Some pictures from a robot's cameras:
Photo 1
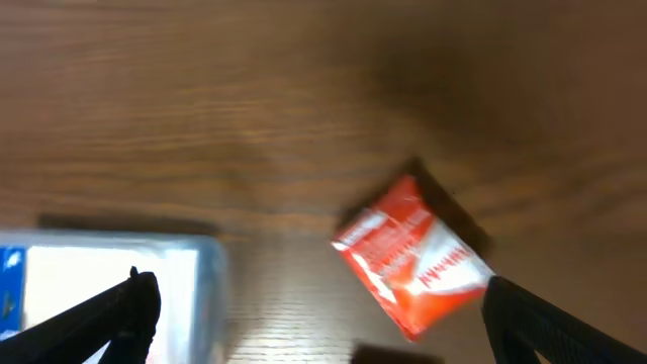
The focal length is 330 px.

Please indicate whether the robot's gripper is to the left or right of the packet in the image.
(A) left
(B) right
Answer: A
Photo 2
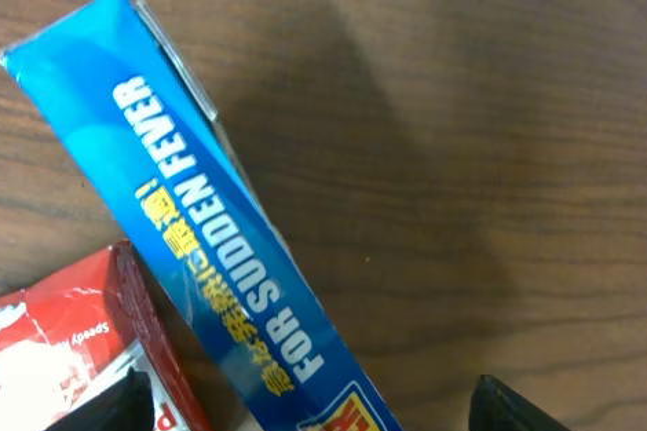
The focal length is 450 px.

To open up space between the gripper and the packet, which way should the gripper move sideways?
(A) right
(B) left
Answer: A
